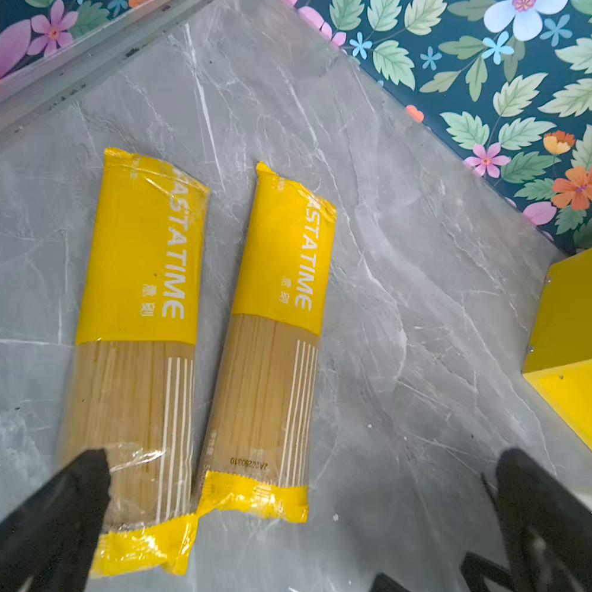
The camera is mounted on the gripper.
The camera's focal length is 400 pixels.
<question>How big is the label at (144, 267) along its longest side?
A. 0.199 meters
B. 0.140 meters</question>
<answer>B</answer>
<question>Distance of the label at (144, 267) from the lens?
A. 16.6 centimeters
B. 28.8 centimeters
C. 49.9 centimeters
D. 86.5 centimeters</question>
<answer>B</answer>
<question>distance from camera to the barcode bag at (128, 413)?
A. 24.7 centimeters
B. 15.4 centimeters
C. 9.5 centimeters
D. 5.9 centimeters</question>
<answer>A</answer>
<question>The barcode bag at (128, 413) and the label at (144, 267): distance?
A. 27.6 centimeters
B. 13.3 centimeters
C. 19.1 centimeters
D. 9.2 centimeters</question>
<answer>D</answer>
